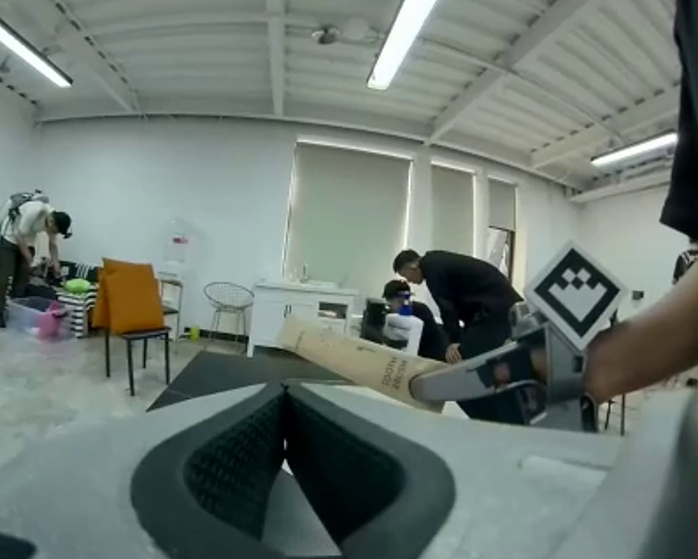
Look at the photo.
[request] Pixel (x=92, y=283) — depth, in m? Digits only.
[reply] 2.272
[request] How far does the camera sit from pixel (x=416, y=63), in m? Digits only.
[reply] 2.090
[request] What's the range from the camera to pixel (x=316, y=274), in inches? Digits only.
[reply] 125.0
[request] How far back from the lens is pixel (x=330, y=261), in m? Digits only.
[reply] 3.219
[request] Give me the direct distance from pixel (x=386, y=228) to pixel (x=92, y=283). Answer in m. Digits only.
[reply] 3.810
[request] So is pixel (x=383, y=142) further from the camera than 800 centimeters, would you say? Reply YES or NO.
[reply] NO
